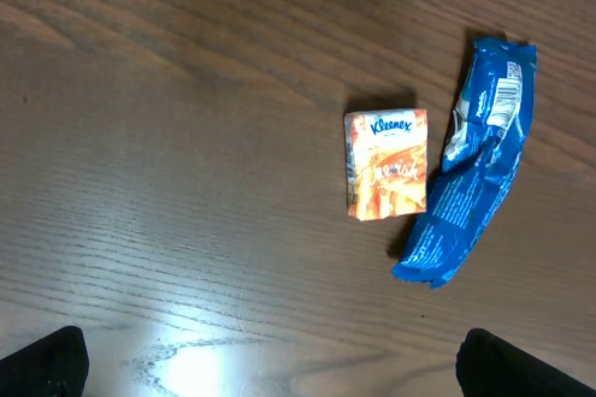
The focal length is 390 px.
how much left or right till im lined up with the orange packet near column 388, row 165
8.1 centimeters to the right

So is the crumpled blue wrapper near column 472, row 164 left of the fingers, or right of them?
right

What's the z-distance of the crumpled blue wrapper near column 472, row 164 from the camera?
28.3 centimeters

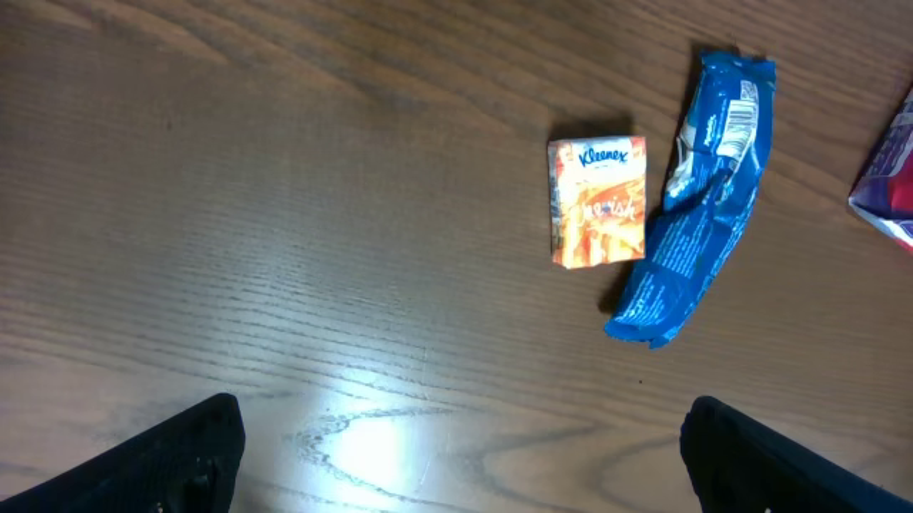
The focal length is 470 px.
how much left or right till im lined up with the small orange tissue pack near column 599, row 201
8.1 centimeters to the right

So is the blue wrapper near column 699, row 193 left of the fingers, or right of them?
right

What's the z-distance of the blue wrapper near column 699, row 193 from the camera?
28.6 centimeters

